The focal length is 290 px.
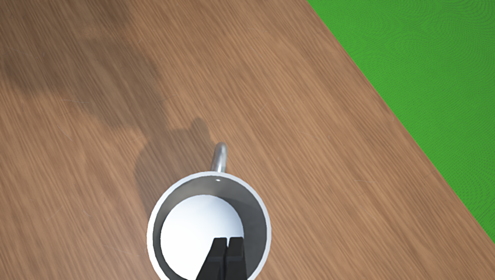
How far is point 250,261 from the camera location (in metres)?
0.224

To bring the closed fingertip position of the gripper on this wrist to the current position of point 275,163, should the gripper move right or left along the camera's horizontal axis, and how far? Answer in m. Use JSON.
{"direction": "right", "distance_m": 0.039}

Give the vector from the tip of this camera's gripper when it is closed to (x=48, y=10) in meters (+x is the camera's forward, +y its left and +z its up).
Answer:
(0.206, 0.219, 0.200)

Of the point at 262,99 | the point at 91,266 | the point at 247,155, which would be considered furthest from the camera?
the point at 262,99

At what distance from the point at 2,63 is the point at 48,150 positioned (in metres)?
0.110

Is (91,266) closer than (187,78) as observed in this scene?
Yes

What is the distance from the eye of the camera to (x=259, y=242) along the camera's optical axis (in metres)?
0.224

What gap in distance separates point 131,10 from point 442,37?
2134 mm

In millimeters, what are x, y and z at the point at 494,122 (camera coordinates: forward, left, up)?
(1719, -1462, 105)

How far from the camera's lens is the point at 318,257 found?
0.299m

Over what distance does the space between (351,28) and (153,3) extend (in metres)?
1.642

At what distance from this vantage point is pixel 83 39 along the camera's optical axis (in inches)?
12.91

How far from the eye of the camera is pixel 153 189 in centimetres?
28.9

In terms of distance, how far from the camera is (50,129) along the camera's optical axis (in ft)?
0.943

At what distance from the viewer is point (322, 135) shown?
1.148 feet

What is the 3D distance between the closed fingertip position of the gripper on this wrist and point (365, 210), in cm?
24.8

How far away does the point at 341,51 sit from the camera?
0.402 metres

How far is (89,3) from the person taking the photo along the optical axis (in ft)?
1.133

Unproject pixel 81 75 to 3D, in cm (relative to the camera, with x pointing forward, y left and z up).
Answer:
(31.3, 17.9, 7.0)

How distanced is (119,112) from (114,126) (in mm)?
16

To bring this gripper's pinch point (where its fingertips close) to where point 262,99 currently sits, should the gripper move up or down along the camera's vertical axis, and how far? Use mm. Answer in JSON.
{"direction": "up", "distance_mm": 102}

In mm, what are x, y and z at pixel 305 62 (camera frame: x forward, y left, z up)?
(382, -76, 102)

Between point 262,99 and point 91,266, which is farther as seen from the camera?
point 262,99

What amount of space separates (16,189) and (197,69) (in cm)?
21.4

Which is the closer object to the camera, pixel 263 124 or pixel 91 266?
pixel 91 266

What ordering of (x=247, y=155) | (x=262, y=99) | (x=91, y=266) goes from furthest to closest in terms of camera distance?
(x=262, y=99), (x=247, y=155), (x=91, y=266)

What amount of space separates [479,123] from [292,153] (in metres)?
1.881
